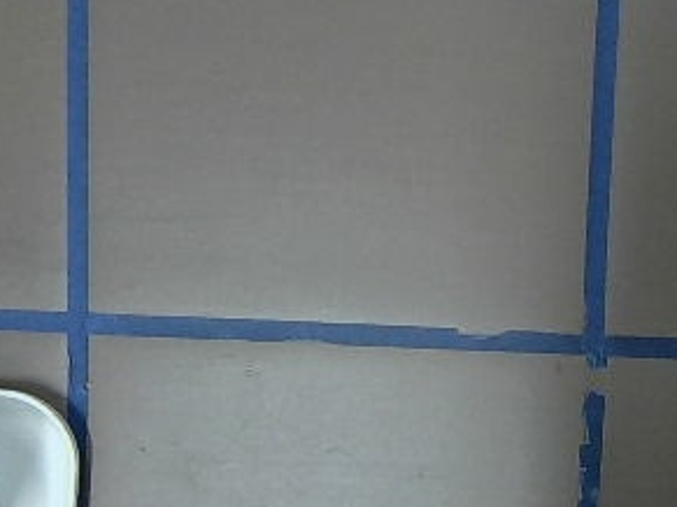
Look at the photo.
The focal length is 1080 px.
How far is the surface at (661, 10) from me, looking through this camera in cm? Roughly is fine. 48 centimeters
Report the point-to-point distance between the surface at (640, 50) and the surface at (371, 38). Report lengths in cm. Roughly is fine. 12 centimeters
Find the distance between the surface at (557, 484) and the surface at (333, 459). Report lengths in cm. Roughly is fine. 11 centimeters
I'd like the distance from the camera to the surface at (170, 115). Report lengths in cm. Roughly is fine. 51 centimeters
If you stretched a string from the surface at (661, 10) straight to the surface at (654, 452), how long would it be in cm? Roughly is fine. 20 centimeters
